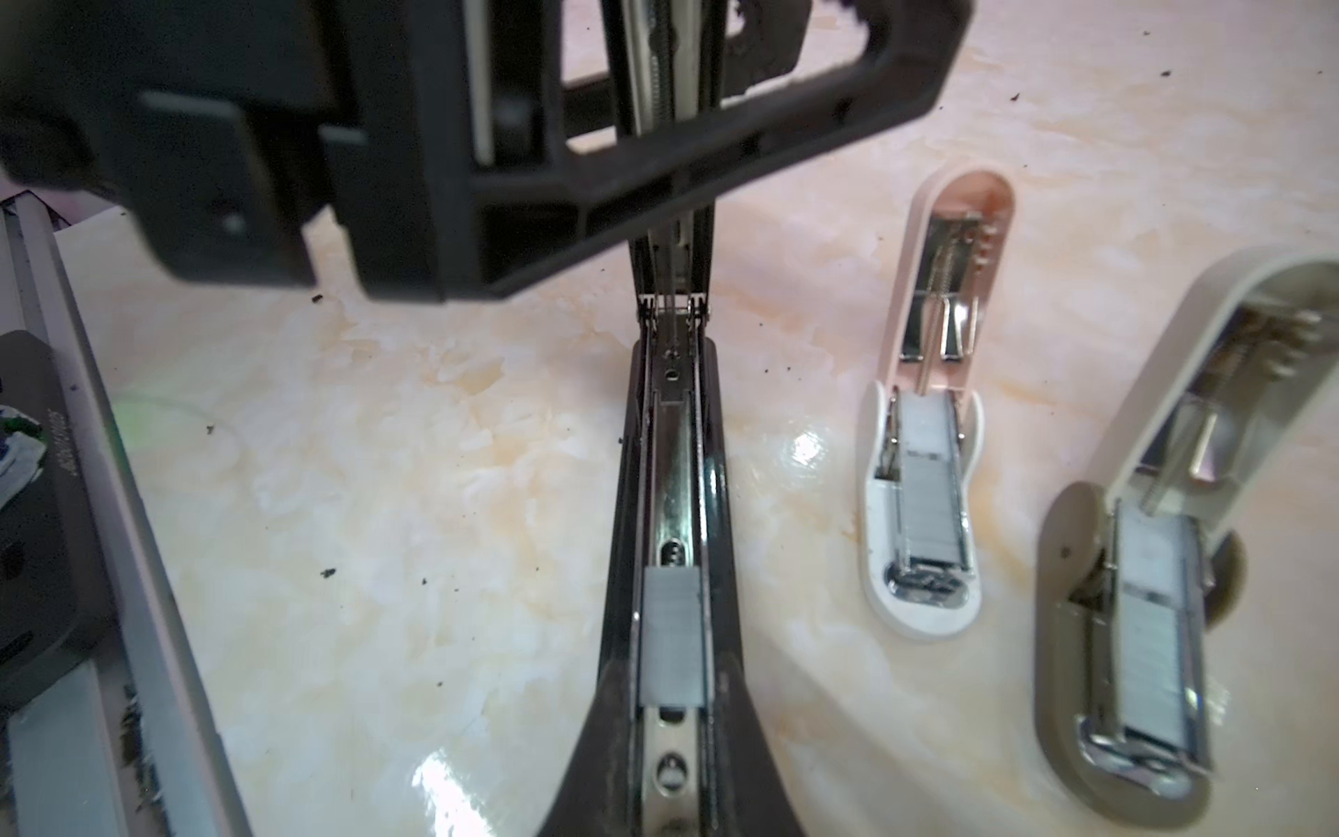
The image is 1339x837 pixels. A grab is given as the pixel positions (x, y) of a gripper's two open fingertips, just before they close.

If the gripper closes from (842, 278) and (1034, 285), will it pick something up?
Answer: Yes

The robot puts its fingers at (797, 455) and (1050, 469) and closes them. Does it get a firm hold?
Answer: No

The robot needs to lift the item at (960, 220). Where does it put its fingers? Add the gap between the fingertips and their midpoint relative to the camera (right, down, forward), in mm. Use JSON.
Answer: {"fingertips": [[813, 296], [1081, 329]], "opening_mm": 65, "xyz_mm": [73, -27, 125]}

